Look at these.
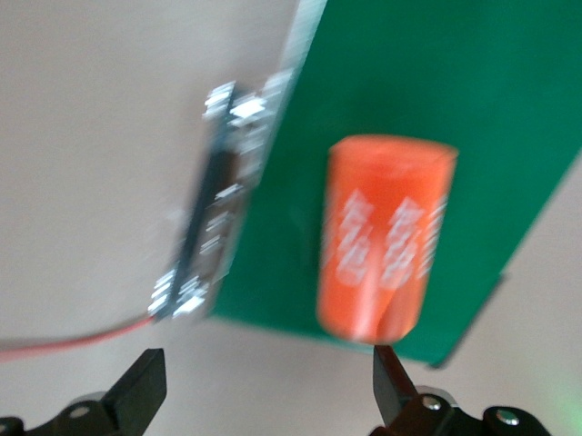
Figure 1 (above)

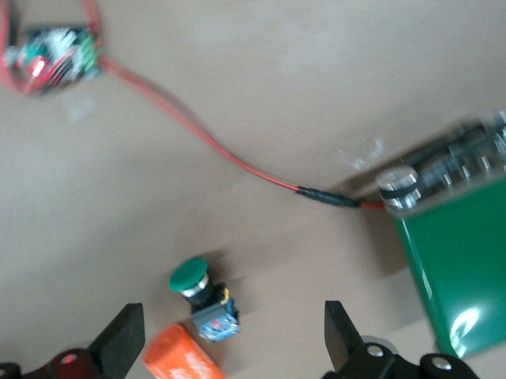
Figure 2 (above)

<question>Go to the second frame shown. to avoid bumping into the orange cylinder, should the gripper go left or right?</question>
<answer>Right</answer>
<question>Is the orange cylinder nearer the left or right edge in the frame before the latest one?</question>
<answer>Right</answer>
